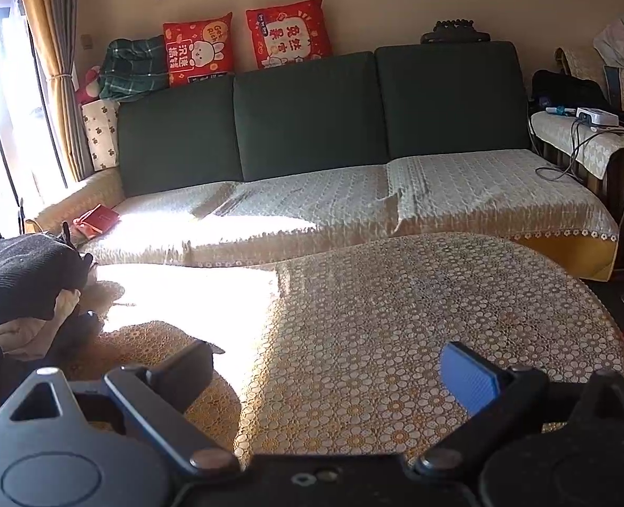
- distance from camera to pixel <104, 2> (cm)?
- Approximately 149.9 centimetres.
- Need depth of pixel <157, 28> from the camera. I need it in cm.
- Roughly 156.0 centimetres from the viewpoint.
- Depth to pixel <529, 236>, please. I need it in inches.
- 38.6 inches.
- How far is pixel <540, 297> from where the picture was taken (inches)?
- Close to 20.9 inches.
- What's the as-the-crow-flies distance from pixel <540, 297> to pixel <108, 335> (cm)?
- Around 74.3 centimetres, point to point.
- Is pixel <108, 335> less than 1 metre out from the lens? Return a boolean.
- true
